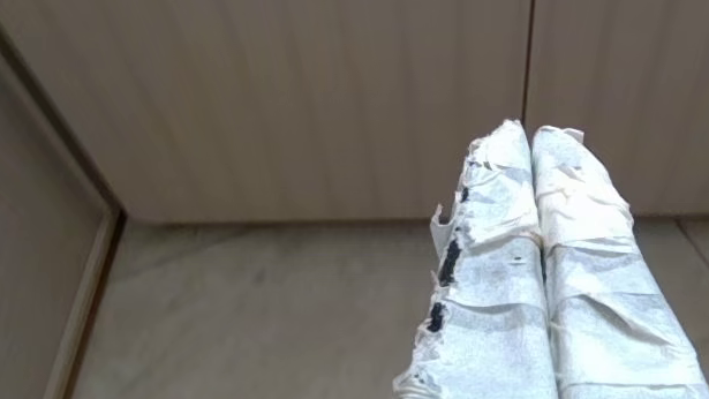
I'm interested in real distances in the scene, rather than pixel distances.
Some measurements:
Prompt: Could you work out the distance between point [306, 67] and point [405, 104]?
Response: roughly 93 mm

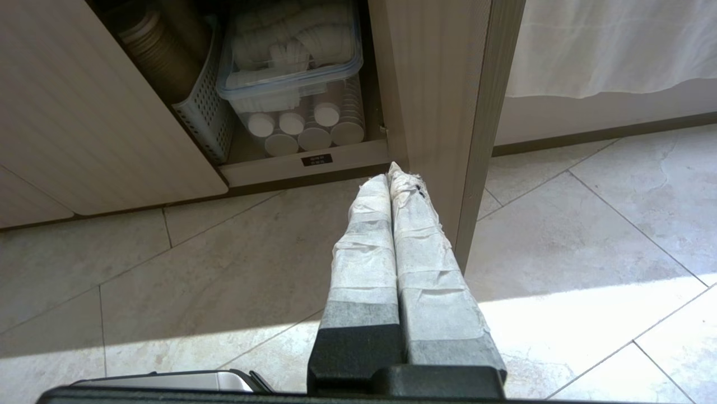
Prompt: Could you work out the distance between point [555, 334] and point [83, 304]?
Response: roughly 1025 mm

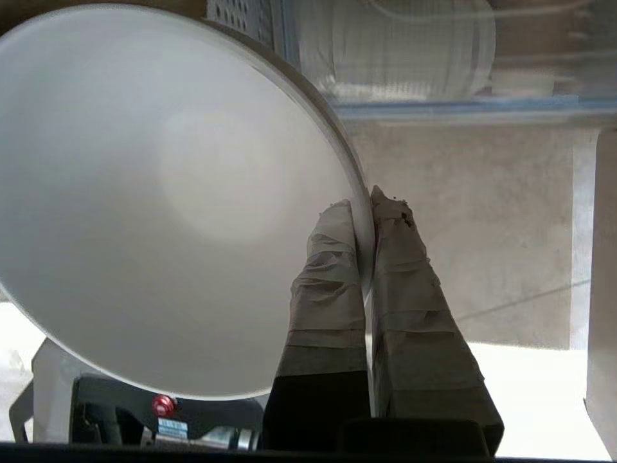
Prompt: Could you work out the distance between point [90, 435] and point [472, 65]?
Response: roughly 676 mm

